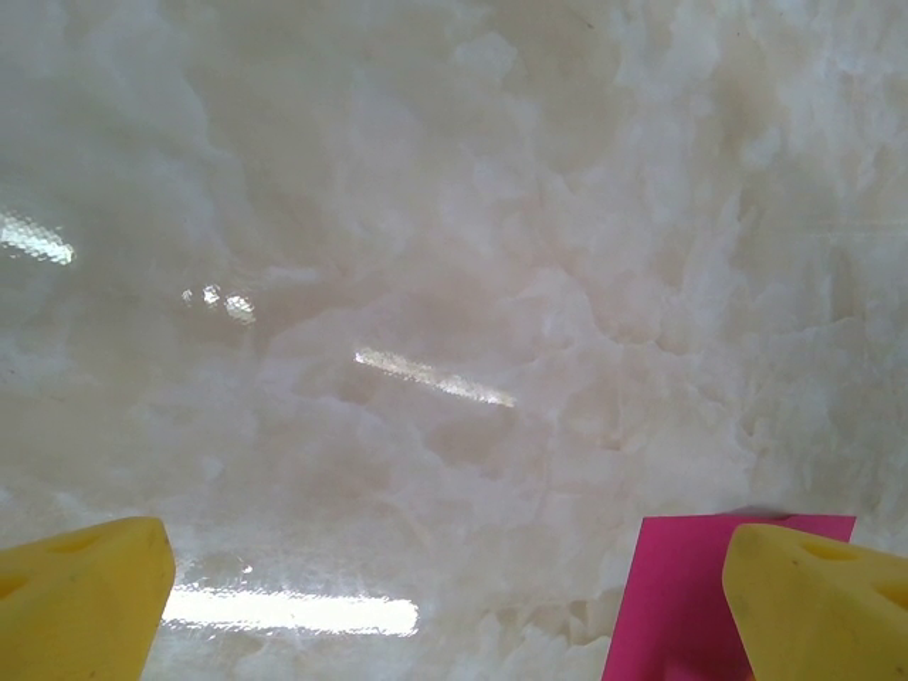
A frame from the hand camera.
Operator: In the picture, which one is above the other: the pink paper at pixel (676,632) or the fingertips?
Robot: In the picture, the fingertips are above the pink paper at pixel (676,632).
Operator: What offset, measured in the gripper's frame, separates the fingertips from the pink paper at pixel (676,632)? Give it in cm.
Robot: It needs 10.7 centimeters right, 16.4 centimeters down and 10.6 centimeters forward.
